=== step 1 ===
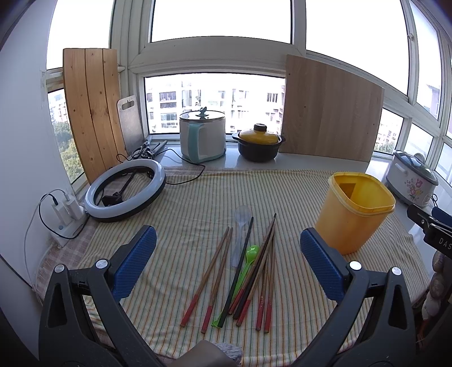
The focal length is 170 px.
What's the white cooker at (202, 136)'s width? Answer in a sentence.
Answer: The white cooker at (202, 136) is roughly 16.0 centimeters across.
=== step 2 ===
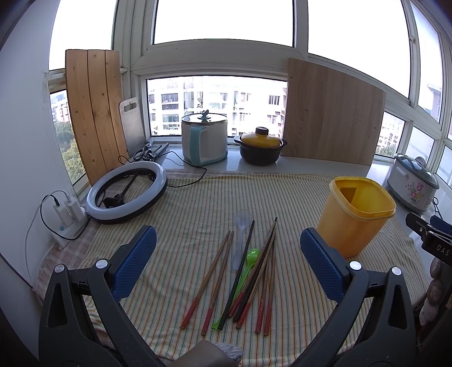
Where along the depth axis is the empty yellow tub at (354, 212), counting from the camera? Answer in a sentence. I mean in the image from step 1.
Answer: Looking through the camera, the empty yellow tub at (354, 212) is about 20.4 centimeters away.
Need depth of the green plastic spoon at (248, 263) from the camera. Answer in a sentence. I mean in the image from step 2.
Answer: The camera depth at the green plastic spoon at (248, 263) is 28.5 centimeters.
